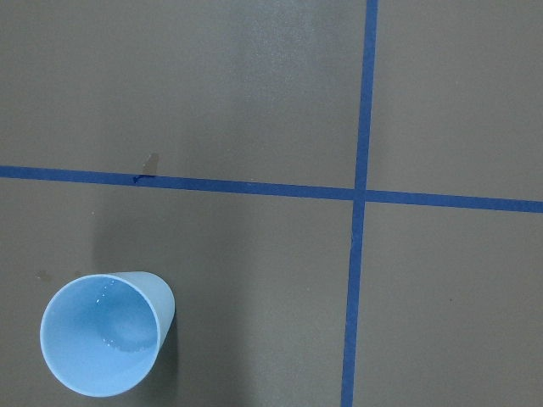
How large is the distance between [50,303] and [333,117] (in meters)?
0.25

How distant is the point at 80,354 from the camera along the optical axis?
0.896 feet

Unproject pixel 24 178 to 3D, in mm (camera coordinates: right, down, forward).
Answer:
(-209, -20, 330)

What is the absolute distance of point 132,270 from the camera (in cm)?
32.9

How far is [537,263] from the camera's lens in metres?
0.33

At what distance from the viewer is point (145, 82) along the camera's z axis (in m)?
0.33

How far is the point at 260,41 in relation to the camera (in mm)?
334

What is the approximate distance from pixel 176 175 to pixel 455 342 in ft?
0.90

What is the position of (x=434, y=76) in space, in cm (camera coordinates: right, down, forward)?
(13.9, -10.7, 33.4)

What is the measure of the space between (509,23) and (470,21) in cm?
3.4

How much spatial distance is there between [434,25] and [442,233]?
7.00 inches

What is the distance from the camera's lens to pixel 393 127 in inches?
13.09

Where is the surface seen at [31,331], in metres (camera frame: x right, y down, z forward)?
(-0.202, 0.109, 0.328)

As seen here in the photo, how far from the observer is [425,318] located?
0.33 m

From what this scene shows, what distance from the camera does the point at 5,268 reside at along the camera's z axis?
1.078 feet

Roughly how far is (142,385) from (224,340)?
0.08m

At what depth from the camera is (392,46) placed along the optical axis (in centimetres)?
33.4

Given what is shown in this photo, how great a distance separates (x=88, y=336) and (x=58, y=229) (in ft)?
0.32
